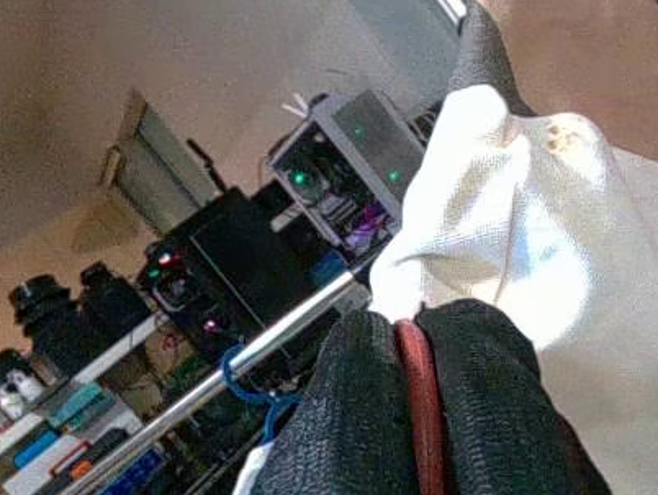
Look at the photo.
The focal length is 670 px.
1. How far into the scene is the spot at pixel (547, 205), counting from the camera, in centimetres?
13.9 cm.
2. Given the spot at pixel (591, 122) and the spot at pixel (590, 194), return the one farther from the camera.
The spot at pixel (591, 122).
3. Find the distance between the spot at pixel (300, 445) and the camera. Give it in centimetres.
6.5 cm.
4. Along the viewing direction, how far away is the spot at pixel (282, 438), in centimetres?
6.9 cm.
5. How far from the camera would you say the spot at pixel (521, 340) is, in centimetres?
8.7 cm.
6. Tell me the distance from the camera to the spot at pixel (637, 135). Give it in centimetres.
17.7 cm.
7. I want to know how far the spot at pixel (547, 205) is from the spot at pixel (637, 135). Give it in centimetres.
5.8 cm.
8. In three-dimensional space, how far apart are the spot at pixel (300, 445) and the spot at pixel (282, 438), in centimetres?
0.4 cm.
